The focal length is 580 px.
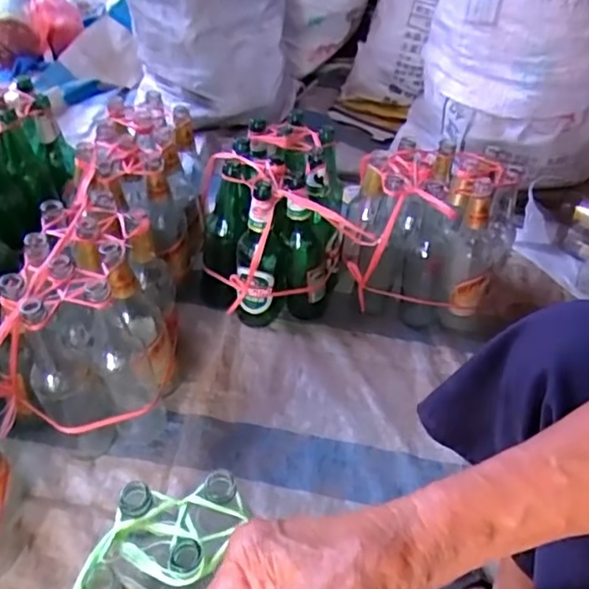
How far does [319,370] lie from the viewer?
0.890m

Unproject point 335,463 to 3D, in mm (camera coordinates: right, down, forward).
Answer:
(57, 231, 795)

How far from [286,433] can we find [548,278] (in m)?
0.583

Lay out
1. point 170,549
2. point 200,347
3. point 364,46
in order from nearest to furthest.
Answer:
point 170,549 < point 200,347 < point 364,46

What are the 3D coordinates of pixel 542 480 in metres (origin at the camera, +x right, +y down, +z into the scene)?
(0.123, 0.093, 0.288)

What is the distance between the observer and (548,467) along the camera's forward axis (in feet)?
0.953

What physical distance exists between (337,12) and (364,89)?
0.182 m

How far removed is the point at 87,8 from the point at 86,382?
1.183 metres

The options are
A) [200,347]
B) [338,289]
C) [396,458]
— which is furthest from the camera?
[338,289]

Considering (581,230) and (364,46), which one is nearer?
(581,230)

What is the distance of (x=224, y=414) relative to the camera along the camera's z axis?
2.726 ft

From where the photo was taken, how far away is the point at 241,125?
124.2 cm

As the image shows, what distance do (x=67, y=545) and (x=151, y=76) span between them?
0.903m

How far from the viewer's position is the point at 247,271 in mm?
866

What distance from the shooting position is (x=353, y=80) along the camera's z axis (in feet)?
4.537

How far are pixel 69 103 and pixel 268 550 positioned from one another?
1286mm

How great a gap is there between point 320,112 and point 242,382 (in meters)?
0.738

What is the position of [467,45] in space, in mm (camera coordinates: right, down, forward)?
(296, -426, 990)

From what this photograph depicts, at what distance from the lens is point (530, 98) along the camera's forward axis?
100.4cm

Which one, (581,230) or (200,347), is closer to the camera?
(200,347)

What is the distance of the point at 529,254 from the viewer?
1.113 m

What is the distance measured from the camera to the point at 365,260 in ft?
3.326

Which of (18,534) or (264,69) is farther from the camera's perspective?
(264,69)
